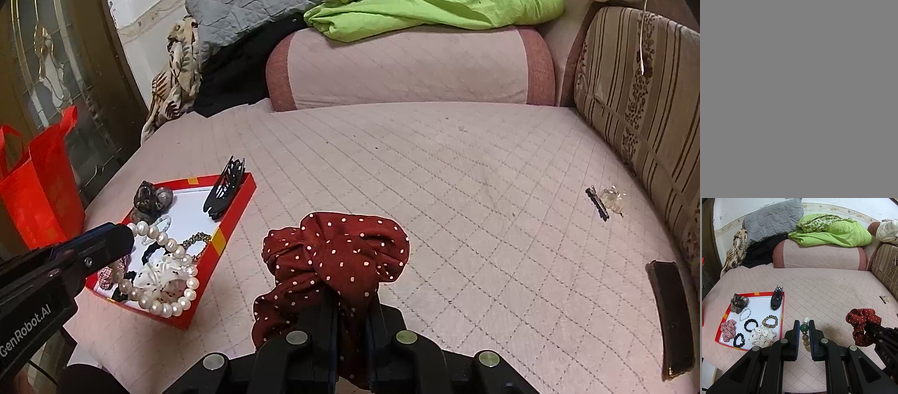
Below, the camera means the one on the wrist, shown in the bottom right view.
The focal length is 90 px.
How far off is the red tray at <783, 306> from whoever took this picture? around 35.0 centimeters
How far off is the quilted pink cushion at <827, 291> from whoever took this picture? around 43.9 centimeters
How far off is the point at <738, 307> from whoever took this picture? around 32.2 centimeters
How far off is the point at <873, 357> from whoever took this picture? around 17.9 centimeters
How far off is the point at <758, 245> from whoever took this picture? around 66.2 centimeters
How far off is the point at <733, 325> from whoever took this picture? around 26.1 centimeters
